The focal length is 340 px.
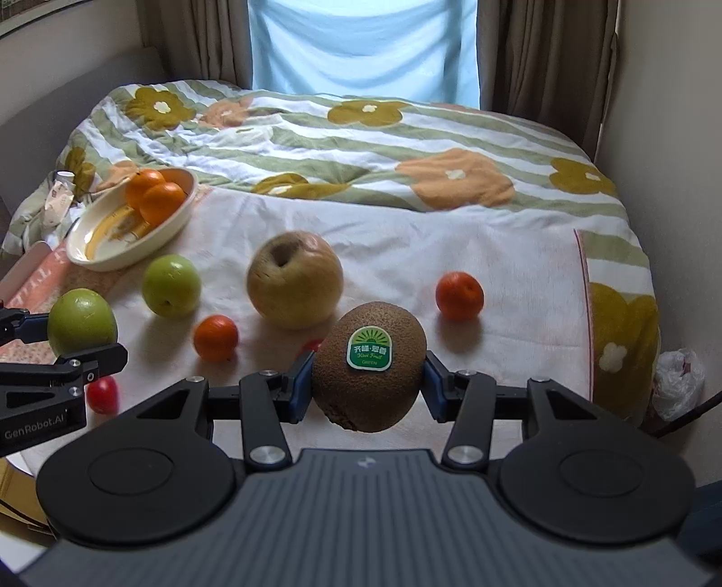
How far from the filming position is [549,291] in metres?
0.27

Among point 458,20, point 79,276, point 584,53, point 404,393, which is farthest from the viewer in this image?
point 458,20

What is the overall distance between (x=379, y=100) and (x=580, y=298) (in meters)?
1.09

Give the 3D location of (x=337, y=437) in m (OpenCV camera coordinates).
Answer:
(-0.018, 0.101, 0.196)

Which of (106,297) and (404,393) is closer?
(404,393)

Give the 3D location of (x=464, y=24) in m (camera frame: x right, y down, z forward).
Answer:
(0.427, -1.099, 1.095)

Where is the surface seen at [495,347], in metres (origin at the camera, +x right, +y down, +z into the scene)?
(0.099, 0.051, 0.238)

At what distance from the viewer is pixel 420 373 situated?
0.12m

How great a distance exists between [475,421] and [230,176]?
905 millimetres

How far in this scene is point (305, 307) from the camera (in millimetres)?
224

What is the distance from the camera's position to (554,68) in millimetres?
970

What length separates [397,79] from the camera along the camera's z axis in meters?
1.35

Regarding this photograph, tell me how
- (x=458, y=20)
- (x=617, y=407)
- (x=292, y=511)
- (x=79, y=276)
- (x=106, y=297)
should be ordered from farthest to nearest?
1. (x=458, y=20)
2. (x=617, y=407)
3. (x=79, y=276)
4. (x=106, y=297)
5. (x=292, y=511)

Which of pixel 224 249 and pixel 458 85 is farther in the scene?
pixel 458 85

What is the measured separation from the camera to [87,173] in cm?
80.7

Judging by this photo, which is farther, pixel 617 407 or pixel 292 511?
pixel 617 407

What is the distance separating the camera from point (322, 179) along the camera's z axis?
2.581ft

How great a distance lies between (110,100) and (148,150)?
15.08 inches

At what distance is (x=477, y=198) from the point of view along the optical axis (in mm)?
708

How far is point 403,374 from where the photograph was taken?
11.7cm

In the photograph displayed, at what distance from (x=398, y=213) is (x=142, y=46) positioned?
6.250ft

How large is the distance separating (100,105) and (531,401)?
62.52 inches

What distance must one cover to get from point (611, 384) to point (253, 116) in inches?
50.93
